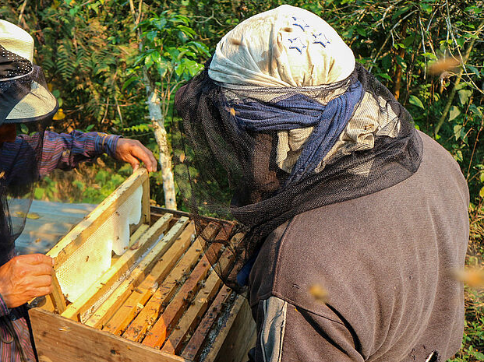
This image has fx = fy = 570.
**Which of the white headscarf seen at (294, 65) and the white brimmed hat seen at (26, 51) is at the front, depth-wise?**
white headscarf

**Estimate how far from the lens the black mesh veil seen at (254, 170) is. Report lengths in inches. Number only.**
34

